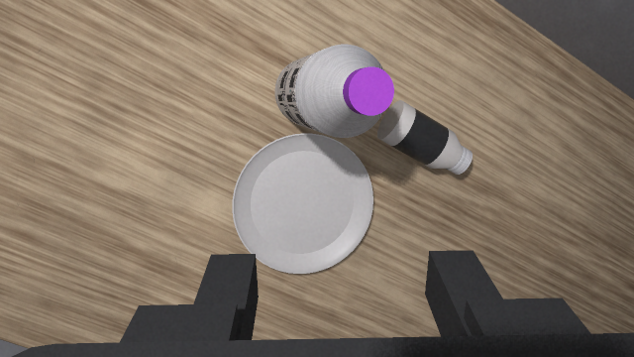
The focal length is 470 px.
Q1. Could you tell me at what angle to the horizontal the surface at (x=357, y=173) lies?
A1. 27°

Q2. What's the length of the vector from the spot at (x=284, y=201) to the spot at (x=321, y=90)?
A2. 19.5 cm

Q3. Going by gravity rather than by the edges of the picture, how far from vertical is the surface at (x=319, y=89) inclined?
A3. 28°

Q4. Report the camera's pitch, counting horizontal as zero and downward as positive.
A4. 74°

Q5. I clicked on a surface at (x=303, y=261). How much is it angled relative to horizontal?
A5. 25°

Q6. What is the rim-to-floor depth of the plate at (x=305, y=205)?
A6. 1.0 cm

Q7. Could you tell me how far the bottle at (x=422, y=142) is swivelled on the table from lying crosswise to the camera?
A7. 29°

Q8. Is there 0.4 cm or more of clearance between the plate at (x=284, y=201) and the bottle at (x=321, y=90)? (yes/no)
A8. yes

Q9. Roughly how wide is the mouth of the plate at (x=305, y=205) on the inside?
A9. 14.8 cm

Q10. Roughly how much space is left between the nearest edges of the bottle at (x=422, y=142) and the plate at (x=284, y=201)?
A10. 2.9 cm

